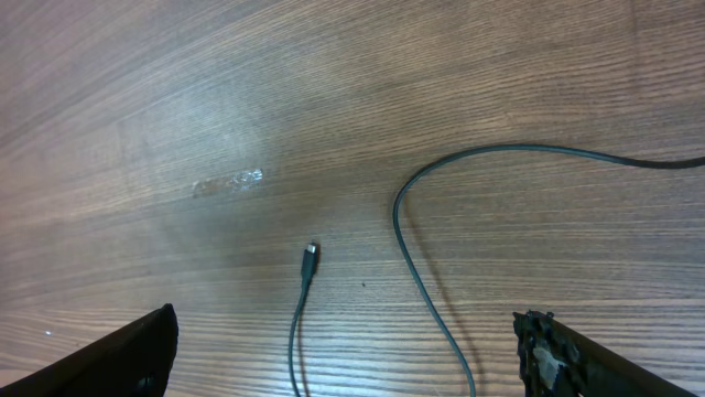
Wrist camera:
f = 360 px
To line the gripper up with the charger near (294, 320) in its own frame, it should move 5.1 cm to the left and 16.5 cm down.
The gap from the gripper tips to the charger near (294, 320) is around 24.7 cm.
